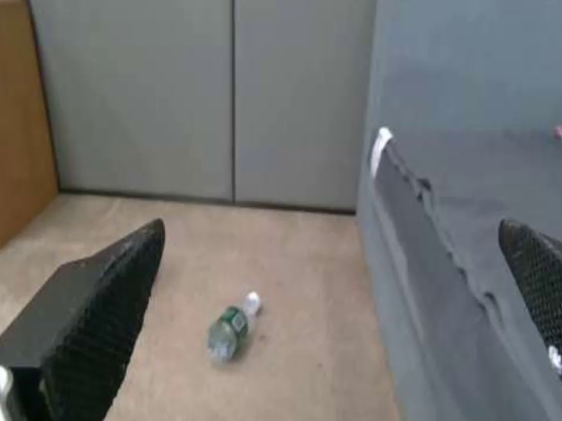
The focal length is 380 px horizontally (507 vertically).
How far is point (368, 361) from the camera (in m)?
0.766
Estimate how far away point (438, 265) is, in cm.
47.2
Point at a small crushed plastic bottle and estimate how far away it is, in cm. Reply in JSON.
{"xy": [230, 330], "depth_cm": 72.6}
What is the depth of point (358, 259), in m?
1.064
